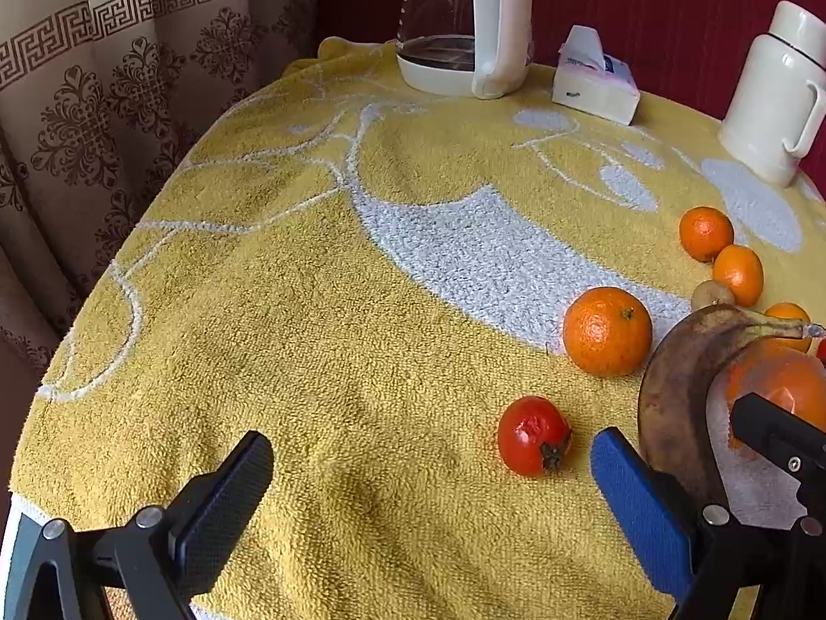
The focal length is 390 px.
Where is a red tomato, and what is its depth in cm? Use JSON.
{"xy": [532, 427], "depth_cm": 12.5}
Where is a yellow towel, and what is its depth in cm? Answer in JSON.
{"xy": [357, 268], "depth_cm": 19.8}
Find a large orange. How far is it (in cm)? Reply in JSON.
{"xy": [607, 329], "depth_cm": 14.5}
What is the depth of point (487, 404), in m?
0.155
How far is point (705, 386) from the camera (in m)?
0.133
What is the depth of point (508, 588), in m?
0.107
